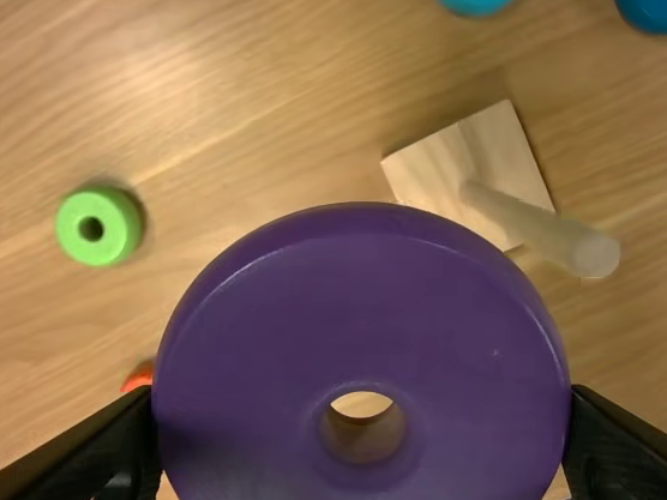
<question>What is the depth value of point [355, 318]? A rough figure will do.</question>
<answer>It's roughly 8 cm from the lens.</answer>
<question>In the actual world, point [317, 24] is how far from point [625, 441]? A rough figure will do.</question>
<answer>Roughly 28 cm in a straight line.</answer>
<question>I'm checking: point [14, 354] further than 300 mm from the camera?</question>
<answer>yes</answer>
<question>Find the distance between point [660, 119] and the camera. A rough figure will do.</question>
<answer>I'd say 28 cm.</answer>
